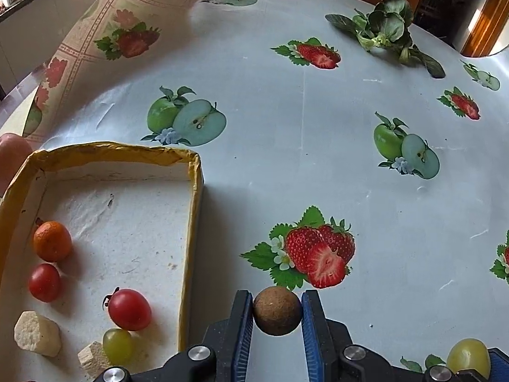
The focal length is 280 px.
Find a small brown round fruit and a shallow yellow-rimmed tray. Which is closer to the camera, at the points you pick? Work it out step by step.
Small brown round fruit: at (277, 311), depth ≈ 11.1 cm
Shallow yellow-rimmed tray: at (191, 218), depth ≈ 19.2 cm
Comparison: 11.1 < 19.2
Closer to the camera: small brown round fruit
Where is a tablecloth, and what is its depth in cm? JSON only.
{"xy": [336, 181], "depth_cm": 27.1}
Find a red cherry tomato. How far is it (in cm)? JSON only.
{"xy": [44, 281], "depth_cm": 16.8}
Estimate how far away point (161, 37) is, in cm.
31.0
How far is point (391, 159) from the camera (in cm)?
29.1
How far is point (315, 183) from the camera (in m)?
0.268
